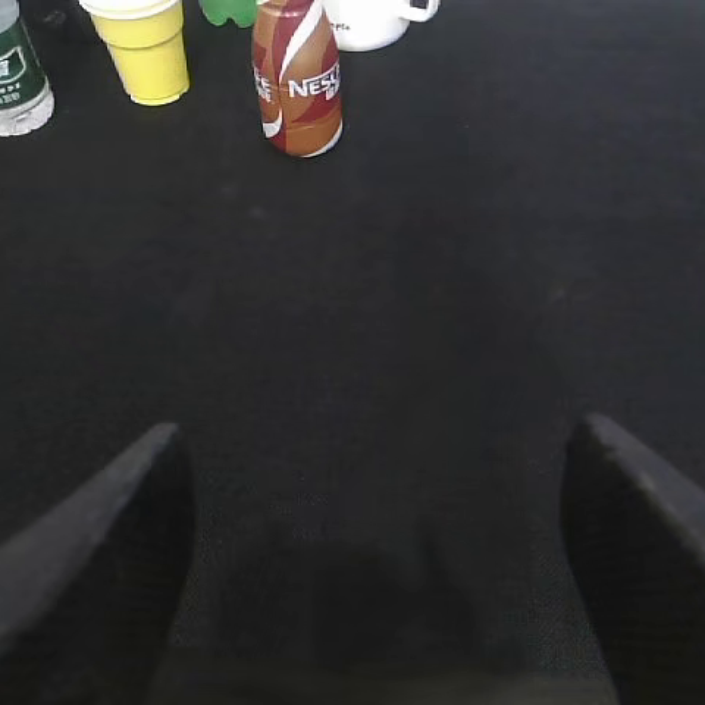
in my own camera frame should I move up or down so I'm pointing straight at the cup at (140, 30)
up
